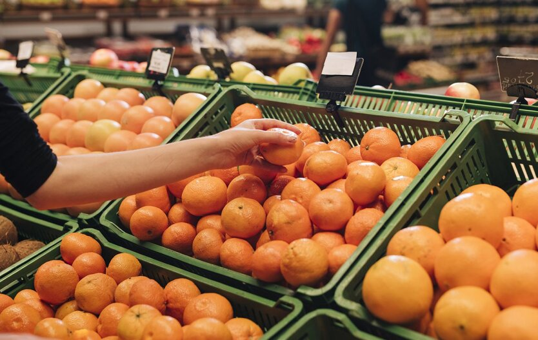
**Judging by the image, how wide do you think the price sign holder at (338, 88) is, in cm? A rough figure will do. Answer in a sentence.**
From the image, the width of the price sign holder at (338, 88) is estimated at 7 centimetres.

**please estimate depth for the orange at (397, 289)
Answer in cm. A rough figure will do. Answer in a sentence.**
The orange at (397, 289) lies at roughly 102 centimetres from the camera.

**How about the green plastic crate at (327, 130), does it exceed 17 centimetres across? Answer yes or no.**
Yes

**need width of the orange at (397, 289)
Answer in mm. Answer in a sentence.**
The width across the orange at (397, 289) works out to 89 millimetres.

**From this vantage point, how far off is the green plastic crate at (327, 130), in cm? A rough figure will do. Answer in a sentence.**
From the viewpoint of this photo, the green plastic crate at (327, 130) is 149 centimetres away.

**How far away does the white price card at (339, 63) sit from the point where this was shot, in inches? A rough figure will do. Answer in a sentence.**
The white price card at (339, 63) sits 56 inches from the camera.

